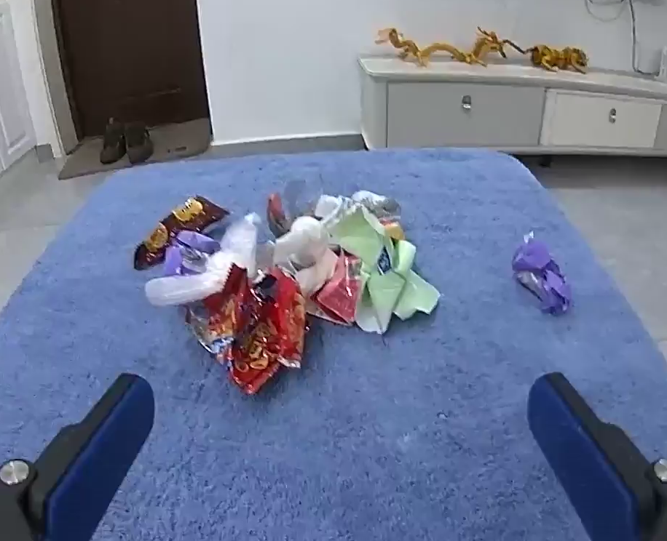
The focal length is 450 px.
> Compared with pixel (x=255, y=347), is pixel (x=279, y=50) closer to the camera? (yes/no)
No.
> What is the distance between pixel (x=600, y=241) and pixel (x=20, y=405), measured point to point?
147.2 cm.
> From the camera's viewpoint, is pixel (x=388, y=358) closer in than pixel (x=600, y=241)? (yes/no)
Yes.
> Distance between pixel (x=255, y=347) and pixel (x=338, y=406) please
6.6 cm.
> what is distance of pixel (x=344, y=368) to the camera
30.4 cm.
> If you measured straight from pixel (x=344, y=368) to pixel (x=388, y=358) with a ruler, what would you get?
3.2 cm.
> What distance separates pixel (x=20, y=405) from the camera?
27.2 cm.
